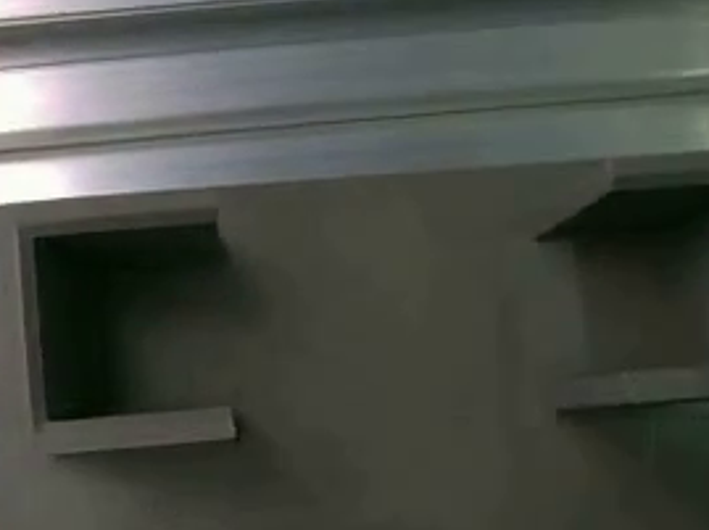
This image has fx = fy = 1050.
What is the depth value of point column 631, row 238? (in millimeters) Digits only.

205

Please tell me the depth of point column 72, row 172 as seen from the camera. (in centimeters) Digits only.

20

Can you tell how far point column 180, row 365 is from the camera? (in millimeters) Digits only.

193

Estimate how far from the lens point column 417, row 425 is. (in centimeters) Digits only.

20

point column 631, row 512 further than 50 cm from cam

nope

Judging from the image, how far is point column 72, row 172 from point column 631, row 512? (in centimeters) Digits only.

13

